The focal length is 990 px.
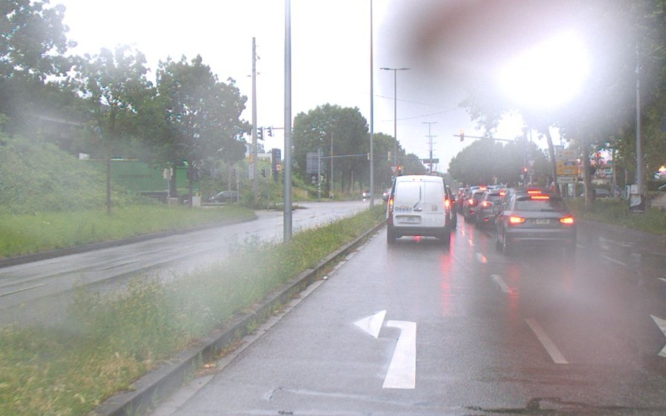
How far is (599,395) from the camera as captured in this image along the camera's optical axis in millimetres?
7235

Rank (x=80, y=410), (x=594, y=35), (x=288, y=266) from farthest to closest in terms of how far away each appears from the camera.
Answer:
(x=594, y=35) > (x=288, y=266) > (x=80, y=410)

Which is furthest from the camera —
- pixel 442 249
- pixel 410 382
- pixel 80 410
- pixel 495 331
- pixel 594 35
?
pixel 594 35

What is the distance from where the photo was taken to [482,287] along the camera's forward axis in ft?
49.3

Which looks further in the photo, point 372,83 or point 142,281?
point 372,83

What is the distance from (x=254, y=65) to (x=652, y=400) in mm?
73807

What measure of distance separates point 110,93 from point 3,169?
6194 mm

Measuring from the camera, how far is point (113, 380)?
673 cm

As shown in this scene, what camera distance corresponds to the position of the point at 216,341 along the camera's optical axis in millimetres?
8498

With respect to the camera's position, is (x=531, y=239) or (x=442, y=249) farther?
(x=442, y=249)

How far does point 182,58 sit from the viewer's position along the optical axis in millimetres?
58280

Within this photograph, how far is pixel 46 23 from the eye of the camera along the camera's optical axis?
28678 mm

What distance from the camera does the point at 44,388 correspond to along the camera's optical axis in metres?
5.53

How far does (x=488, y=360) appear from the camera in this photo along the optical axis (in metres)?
8.72

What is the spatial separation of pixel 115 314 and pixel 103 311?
23.0 inches

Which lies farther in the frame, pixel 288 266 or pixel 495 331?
pixel 288 266

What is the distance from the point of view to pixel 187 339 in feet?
27.6

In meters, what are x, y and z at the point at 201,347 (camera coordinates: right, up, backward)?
(-1.10, -1.12, -8.42)

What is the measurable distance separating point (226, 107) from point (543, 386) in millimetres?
51376

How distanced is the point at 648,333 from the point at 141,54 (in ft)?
123

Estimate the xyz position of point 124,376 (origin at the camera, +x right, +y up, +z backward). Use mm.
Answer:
(-1424, -1100, -6901)

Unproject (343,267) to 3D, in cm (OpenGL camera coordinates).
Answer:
(19, -104, -1810)

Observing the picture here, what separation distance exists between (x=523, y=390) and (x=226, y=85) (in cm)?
5324
